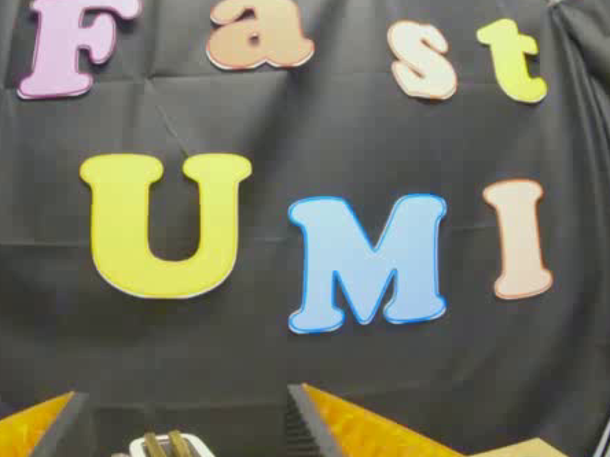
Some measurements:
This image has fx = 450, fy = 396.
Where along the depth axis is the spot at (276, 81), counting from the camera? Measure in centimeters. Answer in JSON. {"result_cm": 97.7}
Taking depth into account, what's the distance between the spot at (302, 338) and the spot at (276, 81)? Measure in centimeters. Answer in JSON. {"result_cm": 66.4}
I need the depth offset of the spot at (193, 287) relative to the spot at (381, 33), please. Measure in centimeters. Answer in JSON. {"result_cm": -17.8}
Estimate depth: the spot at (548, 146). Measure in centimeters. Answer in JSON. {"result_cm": 109.5}
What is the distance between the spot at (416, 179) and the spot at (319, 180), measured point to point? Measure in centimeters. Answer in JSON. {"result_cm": 23.9}
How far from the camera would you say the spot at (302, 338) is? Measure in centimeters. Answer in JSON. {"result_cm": 93.4}
